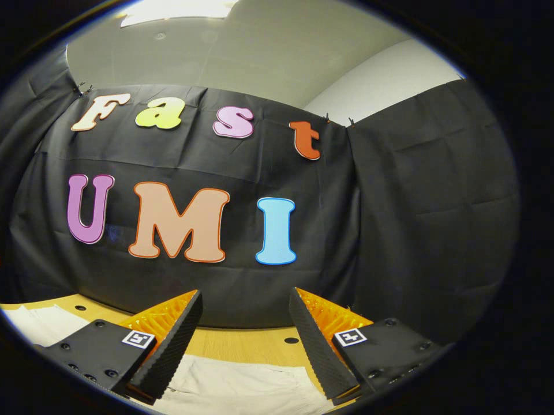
[request] Between the point at (116, 225) and the point at (190, 239), how far is it (cm)? Just the number.
[reply] 27.7
[request] What's the straight distance from the point at (339, 169) over to the point at (130, 208) (cm)? Just the number.
[reply] 95.2
[request] How much distance separates the camera from the point at (116, 225) (cm)? Just the number.
[reply] 44.2
[request] distance camera the point at (130, 208)
[cm] Just the number.
[reply] 47.4
